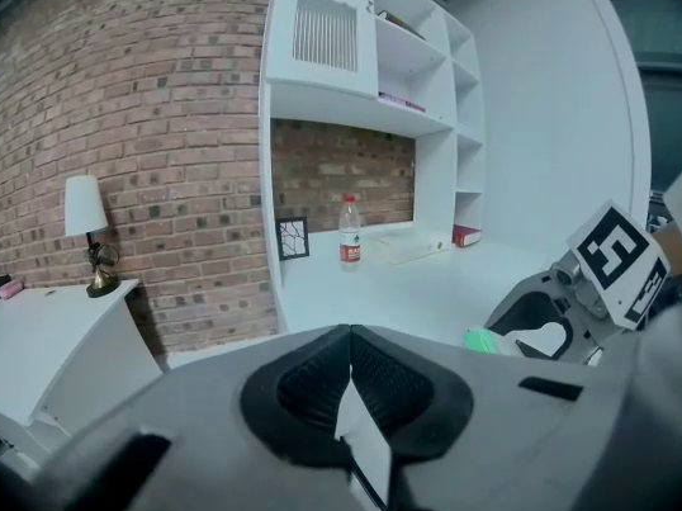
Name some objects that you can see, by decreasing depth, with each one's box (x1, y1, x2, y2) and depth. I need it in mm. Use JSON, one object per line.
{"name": "white shelf cabinet", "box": [454, 191, 483, 230], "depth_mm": 927}
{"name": "white shelf cabinet", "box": [456, 138, 484, 193], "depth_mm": 866}
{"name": "red book", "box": [453, 224, 482, 247], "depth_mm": 753}
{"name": "white shelf cabinet", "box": [376, 16, 455, 123], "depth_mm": 712}
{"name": "black picture frame", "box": [275, 217, 309, 261], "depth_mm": 674}
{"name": "clear plastic bottle", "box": [338, 194, 361, 271], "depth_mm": 546}

